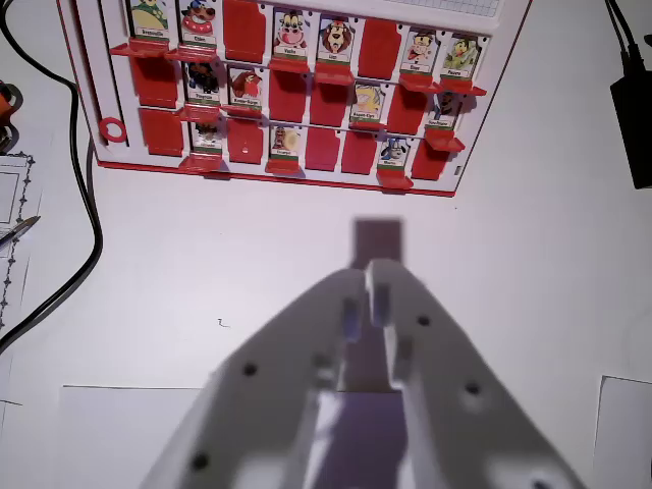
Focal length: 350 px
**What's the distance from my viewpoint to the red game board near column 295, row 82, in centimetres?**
Approx. 26.1 cm.

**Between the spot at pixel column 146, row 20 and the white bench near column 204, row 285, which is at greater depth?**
The white bench near column 204, row 285.

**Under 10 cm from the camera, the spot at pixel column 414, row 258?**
No.

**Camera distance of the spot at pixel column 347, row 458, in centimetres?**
Approx. 28.4 cm.

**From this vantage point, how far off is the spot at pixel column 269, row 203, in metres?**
Approx. 0.312 m.

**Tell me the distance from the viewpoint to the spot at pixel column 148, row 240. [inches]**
Approx. 11.6 in.

